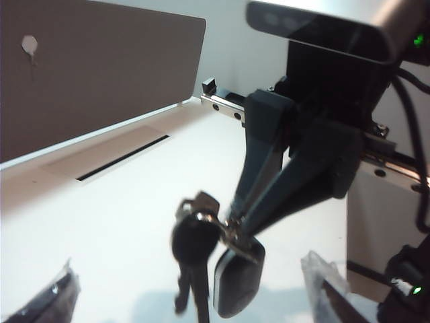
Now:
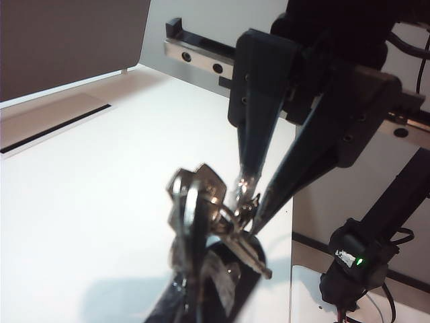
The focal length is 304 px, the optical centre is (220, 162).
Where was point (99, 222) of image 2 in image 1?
[162, 242]
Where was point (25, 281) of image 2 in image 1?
[102, 293]
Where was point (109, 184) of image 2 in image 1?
[169, 208]
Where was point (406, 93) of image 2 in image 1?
moved
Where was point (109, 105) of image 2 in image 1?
[167, 135]
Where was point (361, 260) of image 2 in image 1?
[418, 288]
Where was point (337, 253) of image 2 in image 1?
[393, 281]
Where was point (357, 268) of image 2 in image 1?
[414, 296]
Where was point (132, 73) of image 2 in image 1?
[187, 105]
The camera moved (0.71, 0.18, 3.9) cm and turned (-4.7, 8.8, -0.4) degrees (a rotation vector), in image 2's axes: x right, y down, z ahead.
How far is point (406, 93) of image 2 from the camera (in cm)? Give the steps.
In image 1: it moved, so can't triangulate
Depth by eye ≈ 14.3 cm
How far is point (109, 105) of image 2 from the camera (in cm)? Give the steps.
In image 1: (167, 135)
Lens distortion: small
With the camera's turn undone = (167, 135) rotated by (4.7, -8.8, 0.4) degrees = (117, 107)
Parallax in x = 117 - 109 = 8 px, too small to triangulate
Depth by eye ≈ 88.9 cm
